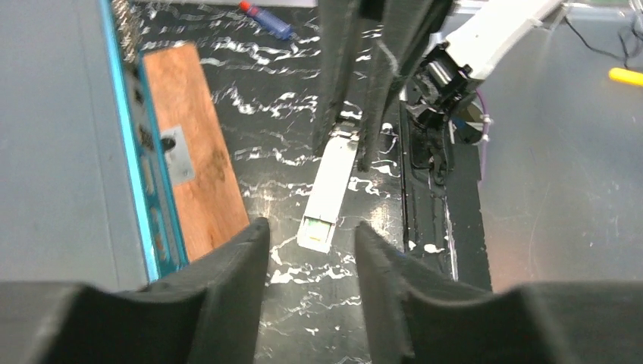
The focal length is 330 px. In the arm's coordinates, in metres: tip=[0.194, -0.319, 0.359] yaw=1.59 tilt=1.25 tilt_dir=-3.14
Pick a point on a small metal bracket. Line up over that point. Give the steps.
Small metal bracket: pixel (177, 155)
Going straight down, the gripper lands at: (310, 224)
Gap right in the picture ≈ -0.203 m
Gap up in the picture ≈ 0.195 m
Picture right, in the arm's axes = (cos(yaw), sin(yaw)) = (cos(1.59), sin(1.59)) = (-0.019, 1.000)
Picture up, in the arm's axes = (-sin(yaw), cos(yaw)) = (-1.000, -0.019)
Move = gap right · picture right + gap up · picture up = -0.203 · (-0.019, 1.000) + 0.195 · (-1.000, -0.019) = (-0.191, -0.207) m
Goal = tip + move = (0.194, -0.319) + (-0.191, -0.207) = (0.003, -0.526) m
Distance to move = √((-0.191)² + (-0.207)²) = 0.282 m
Lined up before moving (within 0.02 m)? 0.282 ≥ 0.02, so no
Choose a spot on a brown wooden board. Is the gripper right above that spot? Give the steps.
Brown wooden board: pixel (213, 215)
Going straight down, the gripper lands at: (310, 224)
Gap right in the picture ≈ -0.136 m
Gap up in the picture ≈ 0.098 m
Picture right, in the arm's axes = (cos(yaw), sin(yaw)) = (cos(1.59), sin(1.59)) = (-0.019, 1.000)
Picture up, in the arm's axes = (-sin(yaw), cos(yaw)) = (-1.000, -0.019)
Move = gap right · picture right + gap up · picture up = -0.136 · (-0.019, 1.000) + 0.098 · (-1.000, -0.019) = (-0.095, -0.138) m
Goal = tip + move = (0.194, -0.319) + (-0.095, -0.138) = (0.099, -0.457) m
Distance to move = √((-0.095)² + (-0.138)²) = 0.168 m
Lined up (within 0.02 m)? 0.168 ≥ 0.02, so no
